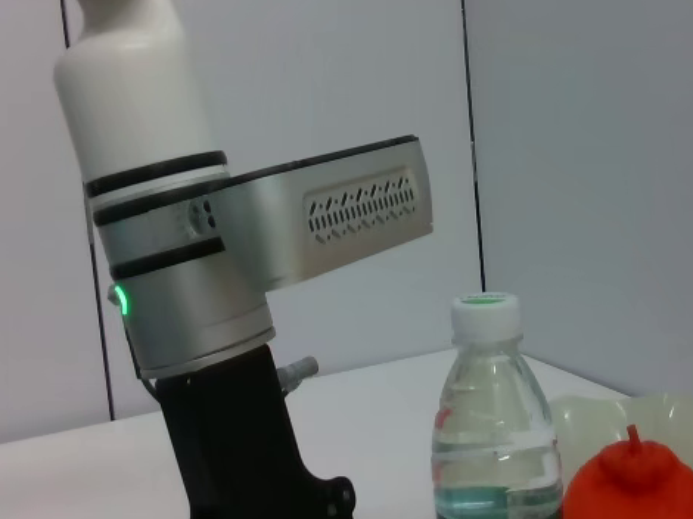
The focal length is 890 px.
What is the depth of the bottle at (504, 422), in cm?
40.2
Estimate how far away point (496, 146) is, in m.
0.96
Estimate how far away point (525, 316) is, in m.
0.95
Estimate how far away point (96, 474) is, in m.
0.71
